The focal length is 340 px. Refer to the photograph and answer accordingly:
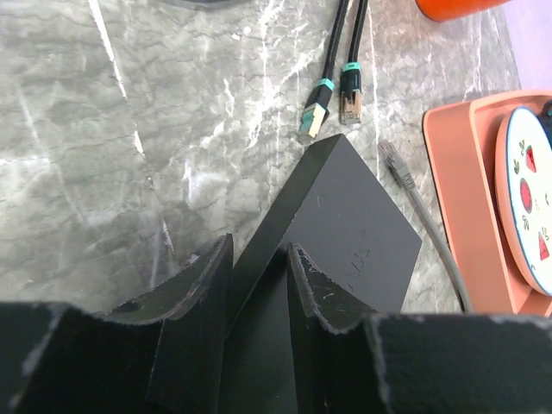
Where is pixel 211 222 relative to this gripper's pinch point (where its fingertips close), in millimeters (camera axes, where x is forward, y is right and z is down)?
(11, -24, -11)

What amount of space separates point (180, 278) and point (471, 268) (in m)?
0.28

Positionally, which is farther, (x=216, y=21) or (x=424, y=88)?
(x=424, y=88)

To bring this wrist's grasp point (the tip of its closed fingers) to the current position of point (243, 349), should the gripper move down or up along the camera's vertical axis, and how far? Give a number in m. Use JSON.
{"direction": "down", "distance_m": 0.040}

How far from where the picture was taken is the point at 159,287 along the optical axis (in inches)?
3.64

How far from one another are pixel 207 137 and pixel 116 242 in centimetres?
6.5

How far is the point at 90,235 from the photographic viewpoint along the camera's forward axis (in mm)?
128

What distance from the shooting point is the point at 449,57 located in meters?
0.36

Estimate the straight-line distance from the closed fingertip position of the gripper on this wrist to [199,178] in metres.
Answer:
0.04

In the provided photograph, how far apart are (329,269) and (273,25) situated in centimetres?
14.7

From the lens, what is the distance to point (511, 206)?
0.30m

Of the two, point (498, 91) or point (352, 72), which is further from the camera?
point (498, 91)

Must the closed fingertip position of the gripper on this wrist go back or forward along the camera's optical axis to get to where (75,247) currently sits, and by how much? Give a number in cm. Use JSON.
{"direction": "back", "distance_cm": 2.5}

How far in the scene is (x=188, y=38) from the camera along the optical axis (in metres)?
0.16

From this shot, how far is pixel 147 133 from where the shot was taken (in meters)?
0.15

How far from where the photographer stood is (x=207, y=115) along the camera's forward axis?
166 mm

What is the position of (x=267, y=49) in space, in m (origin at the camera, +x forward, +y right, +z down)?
(0.196, -0.004, -0.093)

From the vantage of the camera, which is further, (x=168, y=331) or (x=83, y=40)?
(x=83, y=40)

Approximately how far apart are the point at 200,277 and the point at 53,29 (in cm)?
11.3

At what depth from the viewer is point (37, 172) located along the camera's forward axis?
12.0cm

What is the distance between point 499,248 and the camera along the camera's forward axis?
27.6 centimetres

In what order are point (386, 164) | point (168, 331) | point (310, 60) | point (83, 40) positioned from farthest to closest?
point (386, 164)
point (310, 60)
point (83, 40)
point (168, 331)

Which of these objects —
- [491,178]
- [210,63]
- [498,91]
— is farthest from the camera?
[498,91]

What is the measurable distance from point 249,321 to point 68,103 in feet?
0.37

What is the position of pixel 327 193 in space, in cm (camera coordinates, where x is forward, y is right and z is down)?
(17.2, 2.7, -0.8)

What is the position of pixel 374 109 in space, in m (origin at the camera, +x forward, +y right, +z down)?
(0.256, 0.076, -0.076)

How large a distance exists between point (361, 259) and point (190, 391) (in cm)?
13.0
